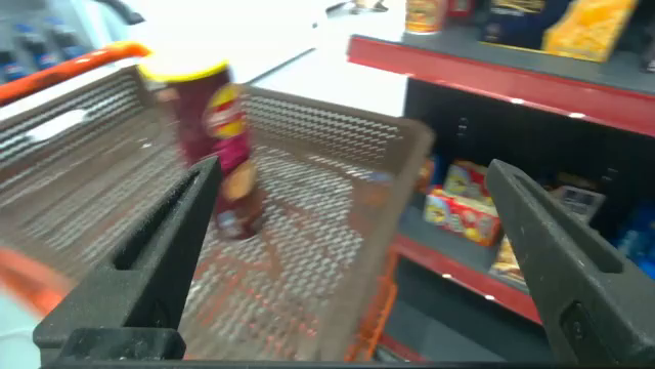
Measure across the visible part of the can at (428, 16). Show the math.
True size ~ 5.7 cm
Edge pixels: (405, 16), (444, 16)
Size in pixels = 444 - 405 = 39 px
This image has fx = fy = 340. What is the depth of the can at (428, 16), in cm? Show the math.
Distance = focal length * true size / size in pixels = 340 * 5.7 / 39 = 49.7 cm
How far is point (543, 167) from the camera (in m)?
0.650
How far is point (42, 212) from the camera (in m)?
0.406
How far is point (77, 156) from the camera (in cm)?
47.4
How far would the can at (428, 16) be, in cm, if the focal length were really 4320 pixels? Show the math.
Distance = focal length * true size / size in pixels = 4320 * 5.7 / 39 = 631.4 cm
